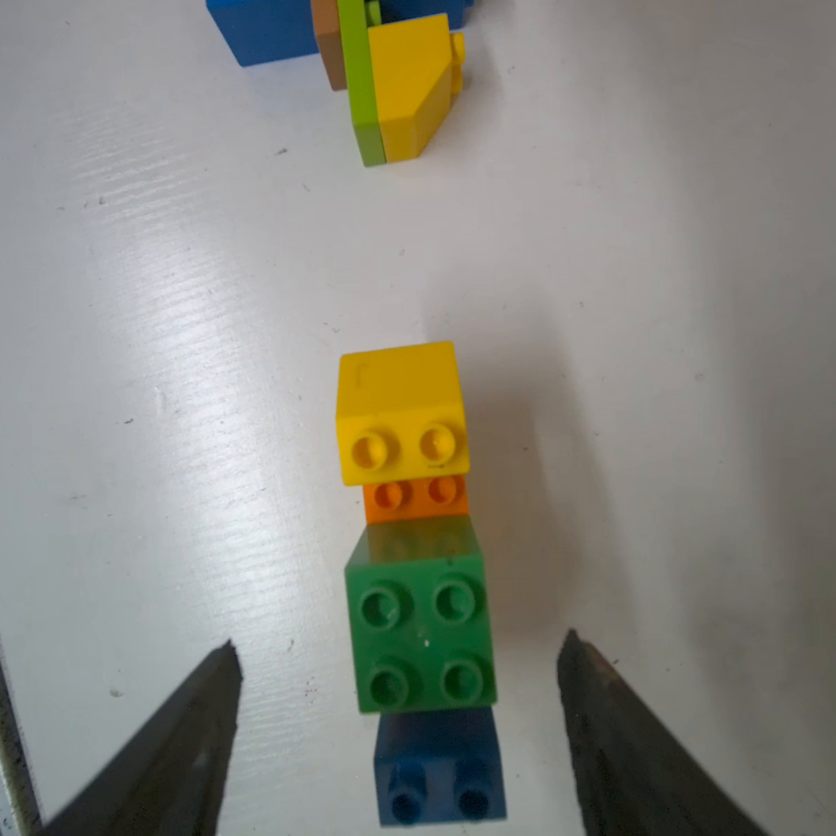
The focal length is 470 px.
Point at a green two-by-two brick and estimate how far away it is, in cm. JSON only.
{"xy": [419, 624], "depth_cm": 11.1}
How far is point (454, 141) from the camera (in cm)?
19.4
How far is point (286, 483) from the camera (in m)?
0.202
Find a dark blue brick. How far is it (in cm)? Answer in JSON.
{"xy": [435, 766], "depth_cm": 11.9}
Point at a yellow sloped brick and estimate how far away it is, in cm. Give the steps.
Pixel: (398, 404)
Edges: (335, 422), (463, 406)
Size in the image = √((463 − 335)² + (422 − 406)²) = 129 px
True size ≈ 3.5 cm
Distance = focal length × true size ÷ size in the image = 470 × 3.5 ÷ 129 = 12.8 cm
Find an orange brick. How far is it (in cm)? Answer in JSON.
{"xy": [415, 499], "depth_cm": 14.0}
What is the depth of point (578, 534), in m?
0.197
